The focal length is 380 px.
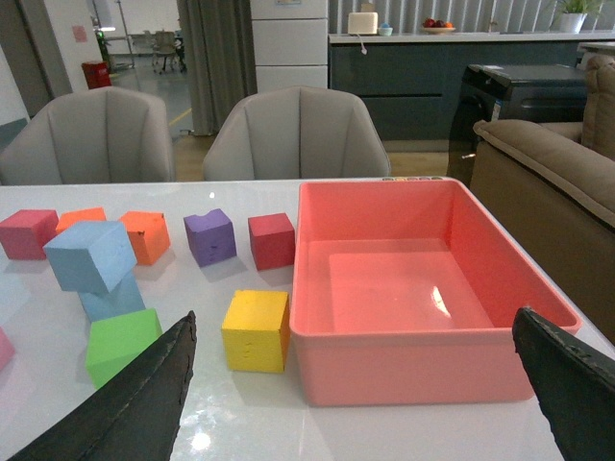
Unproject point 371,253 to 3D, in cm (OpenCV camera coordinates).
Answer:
(9.8, 2.8, 59.7)

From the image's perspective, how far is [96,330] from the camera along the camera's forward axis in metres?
0.37

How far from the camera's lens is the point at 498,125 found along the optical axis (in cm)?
152.7

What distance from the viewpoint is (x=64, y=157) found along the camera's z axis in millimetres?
1038

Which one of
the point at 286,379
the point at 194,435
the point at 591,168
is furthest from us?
the point at 591,168

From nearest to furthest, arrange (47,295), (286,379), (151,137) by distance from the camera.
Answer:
(286,379) < (47,295) < (151,137)

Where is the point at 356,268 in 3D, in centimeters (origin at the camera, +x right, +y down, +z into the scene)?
(7.2, 4.9, 56.7)

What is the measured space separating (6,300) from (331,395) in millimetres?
473

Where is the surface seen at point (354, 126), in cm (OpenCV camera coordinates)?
(12.0, -28.5, 100.0)

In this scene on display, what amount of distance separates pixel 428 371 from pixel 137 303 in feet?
1.13

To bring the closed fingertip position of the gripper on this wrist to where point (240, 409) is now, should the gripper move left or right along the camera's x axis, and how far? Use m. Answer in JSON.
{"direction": "left", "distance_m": 0.074}

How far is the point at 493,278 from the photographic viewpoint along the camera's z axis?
461 millimetres

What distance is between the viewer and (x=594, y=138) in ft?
4.80

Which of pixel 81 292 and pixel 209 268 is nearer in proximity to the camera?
pixel 81 292

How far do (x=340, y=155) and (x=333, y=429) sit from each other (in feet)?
2.58

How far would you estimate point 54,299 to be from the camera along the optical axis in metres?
0.52

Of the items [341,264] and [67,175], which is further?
[67,175]

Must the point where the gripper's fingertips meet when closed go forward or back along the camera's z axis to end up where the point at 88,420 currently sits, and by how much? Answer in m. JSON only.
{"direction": "back", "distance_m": 0.035}

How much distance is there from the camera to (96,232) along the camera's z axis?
1.337 feet

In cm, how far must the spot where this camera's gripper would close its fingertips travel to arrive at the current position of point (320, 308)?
40.0

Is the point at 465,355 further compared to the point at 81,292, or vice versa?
the point at 81,292

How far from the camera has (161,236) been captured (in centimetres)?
60.2

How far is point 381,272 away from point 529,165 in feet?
3.42

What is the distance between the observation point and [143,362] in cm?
8.0

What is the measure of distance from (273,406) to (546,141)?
4.399 feet

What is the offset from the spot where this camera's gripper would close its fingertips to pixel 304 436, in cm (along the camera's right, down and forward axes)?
(-1.2, 16.2, 24.8)

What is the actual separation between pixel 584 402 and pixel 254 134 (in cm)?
100.7
